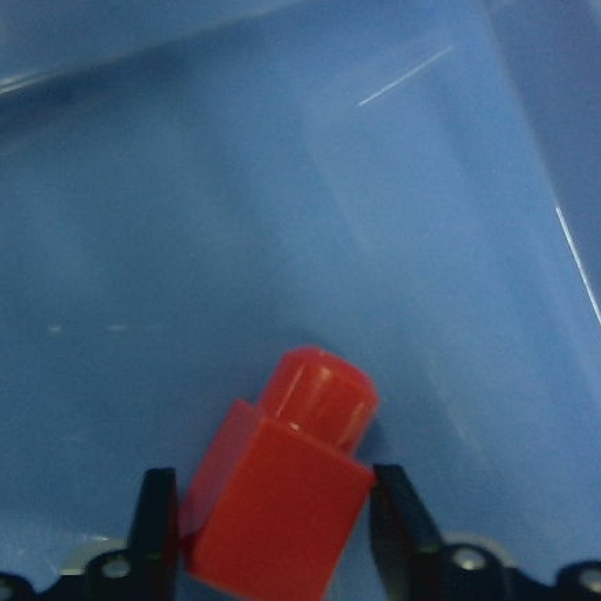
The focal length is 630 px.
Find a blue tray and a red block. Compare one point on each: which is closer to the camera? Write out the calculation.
Blue tray: pixel (93, 178), depth ≈ 16.4 cm
Red block: pixel (279, 491), depth ≈ 13.9 cm
Compare the depths: 13.9 < 16.4
Closer to the camera: red block
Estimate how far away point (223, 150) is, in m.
0.171
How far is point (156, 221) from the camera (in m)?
0.167
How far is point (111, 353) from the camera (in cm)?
16.4
